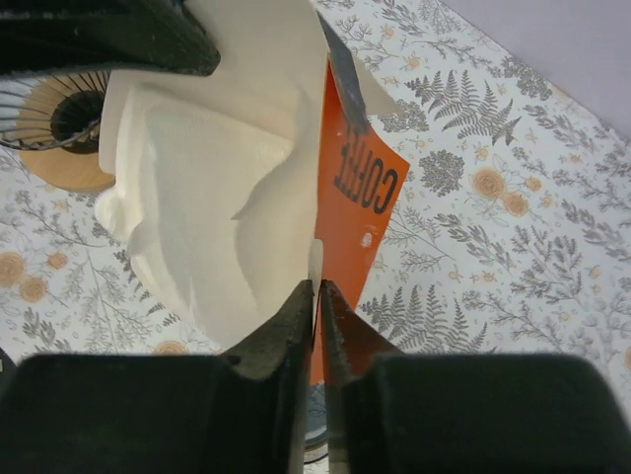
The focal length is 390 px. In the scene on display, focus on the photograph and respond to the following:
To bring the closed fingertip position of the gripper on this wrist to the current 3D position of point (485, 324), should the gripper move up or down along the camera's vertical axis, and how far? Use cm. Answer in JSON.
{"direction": "down", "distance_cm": 7.5}

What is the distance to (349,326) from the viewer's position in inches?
3.79

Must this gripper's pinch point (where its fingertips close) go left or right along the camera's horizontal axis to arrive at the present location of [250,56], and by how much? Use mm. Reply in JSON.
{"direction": "left", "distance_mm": 21}

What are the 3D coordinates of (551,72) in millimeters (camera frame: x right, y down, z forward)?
(311, -225, 511)

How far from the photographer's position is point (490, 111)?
506 mm

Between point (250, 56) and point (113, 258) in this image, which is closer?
point (250, 56)

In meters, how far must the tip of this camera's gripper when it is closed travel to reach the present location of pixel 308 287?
0.017

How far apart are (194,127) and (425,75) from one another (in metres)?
0.449

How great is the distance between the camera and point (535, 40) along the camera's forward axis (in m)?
0.494

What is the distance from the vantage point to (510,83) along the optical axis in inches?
20.38

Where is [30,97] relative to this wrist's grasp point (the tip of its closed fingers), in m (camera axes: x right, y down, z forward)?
(-0.233, -0.136, 0.161)

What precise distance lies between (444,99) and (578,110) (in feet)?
0.597

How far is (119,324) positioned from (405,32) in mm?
523

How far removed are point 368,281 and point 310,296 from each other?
0.326 m

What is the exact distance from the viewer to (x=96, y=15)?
0.098 meters

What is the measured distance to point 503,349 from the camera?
429mm

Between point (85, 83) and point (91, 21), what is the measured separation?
0.277m

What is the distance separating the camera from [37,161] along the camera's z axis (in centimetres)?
31.1

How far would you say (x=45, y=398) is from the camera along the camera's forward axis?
31mm

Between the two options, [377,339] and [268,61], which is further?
[268,61]

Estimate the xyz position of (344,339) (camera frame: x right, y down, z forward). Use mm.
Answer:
(6, 22, 88)

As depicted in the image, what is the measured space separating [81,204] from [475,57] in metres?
0.545

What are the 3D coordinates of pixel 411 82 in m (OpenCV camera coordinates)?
(0.123, -0.211, 0.513)

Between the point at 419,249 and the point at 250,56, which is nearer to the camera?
the point at 250,56

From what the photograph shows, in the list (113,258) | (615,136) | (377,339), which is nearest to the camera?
(377,339)

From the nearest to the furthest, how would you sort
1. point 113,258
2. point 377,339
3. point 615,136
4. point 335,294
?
1. point 377,339
2. point 335,294
3. point 113,258
4. point 615,136

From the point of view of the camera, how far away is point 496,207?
18.57 inches
